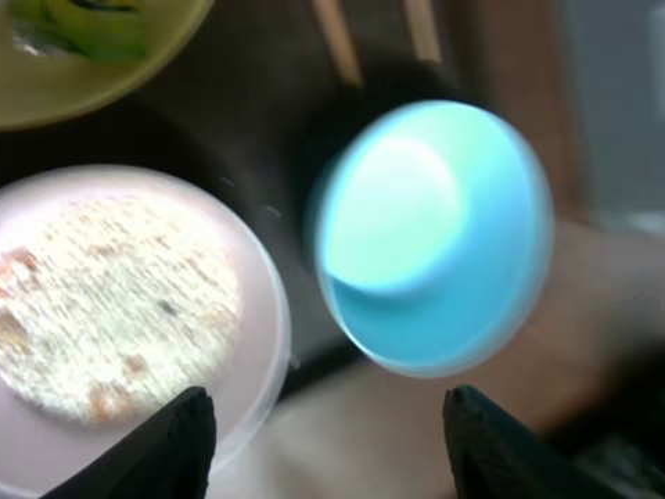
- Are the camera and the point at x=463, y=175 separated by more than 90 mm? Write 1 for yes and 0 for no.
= 1
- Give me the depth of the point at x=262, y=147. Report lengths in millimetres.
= 207
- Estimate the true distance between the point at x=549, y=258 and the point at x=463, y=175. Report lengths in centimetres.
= 10.5
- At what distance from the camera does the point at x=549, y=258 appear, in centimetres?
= 29.7
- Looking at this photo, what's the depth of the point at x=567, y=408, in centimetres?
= 33.2
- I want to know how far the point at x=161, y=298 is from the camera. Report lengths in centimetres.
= 18.8
